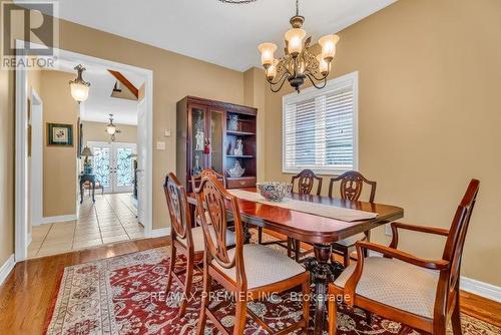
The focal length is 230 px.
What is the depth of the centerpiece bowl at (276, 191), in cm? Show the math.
Opposite edges: (258, 190), (290, 190)
True size ≈ 27.6 cm
Apparent size = 290 - 258 = 32 px
Depth = focal length * true size / apparent size = 230 * 27.6 / 32 = 198.4 cm
